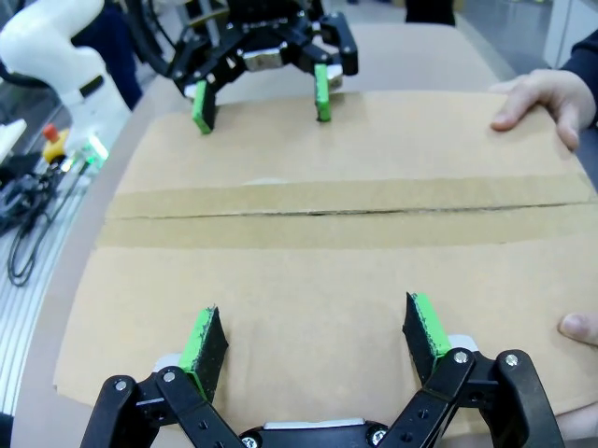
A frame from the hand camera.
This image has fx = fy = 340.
**Can you tell if pixel [344, 264] is more than 10 in away from the camera?**
No

**Checking: how far is pixel [339, 44] from my camera right now?**
~9.2 in

**Estimate the camera's range to pixel [120, 255].**
~7.0 in

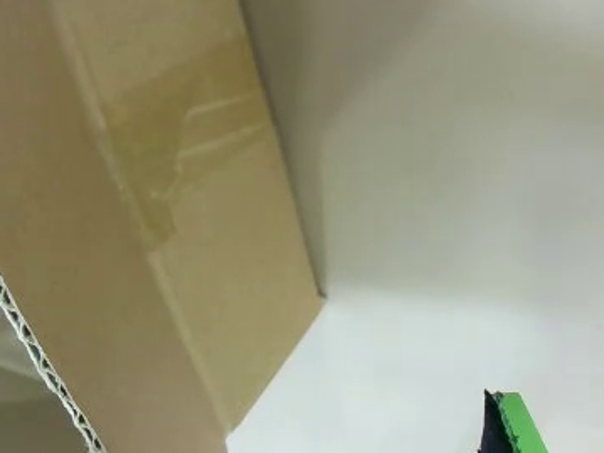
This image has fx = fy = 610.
**Can you tell if pixel [441, 346] is more than 6.4 in away from the camera?**
Yes

**Checking: how far is pixel [307, 356] from my camera right now?**
~14.5 in

**Estimate the camera's range to pixel [537, 319].**
~10.9 in

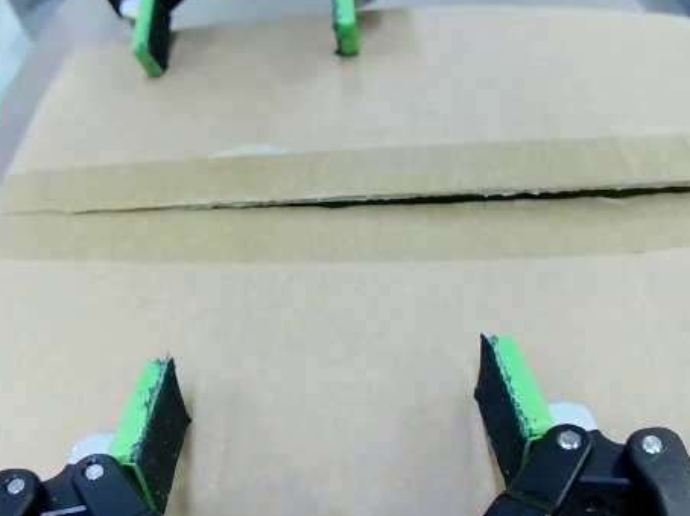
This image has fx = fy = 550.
**Can you tell if pixel [608, 386] is more than 3.9 in away from the camera?**
Yes

**Checking: how far is pixel [122, 477] from my camera right now?**
~3.4 in

**Estimate the camera's range to pixel [398, 314].**
~6.3 in

